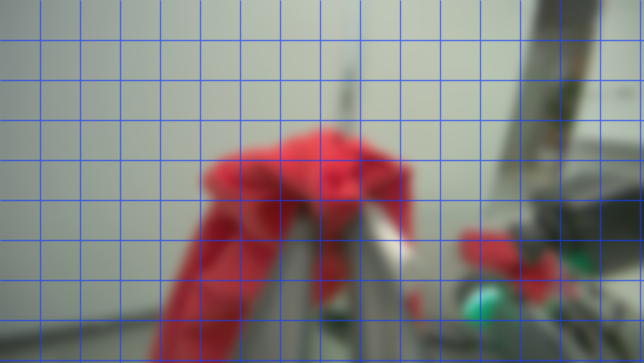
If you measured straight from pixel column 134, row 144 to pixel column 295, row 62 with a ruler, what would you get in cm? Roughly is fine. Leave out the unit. 49
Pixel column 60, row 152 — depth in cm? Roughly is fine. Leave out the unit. 55
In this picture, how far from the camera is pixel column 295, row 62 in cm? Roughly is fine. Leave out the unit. 72
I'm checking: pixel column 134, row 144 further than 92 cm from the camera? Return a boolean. false
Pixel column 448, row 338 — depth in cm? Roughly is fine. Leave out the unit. 15
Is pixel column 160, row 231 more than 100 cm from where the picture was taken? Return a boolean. false
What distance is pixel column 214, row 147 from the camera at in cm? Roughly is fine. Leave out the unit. 69
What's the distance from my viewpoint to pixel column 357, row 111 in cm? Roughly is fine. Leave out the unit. 86
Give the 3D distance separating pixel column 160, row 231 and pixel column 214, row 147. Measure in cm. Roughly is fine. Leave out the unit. 29
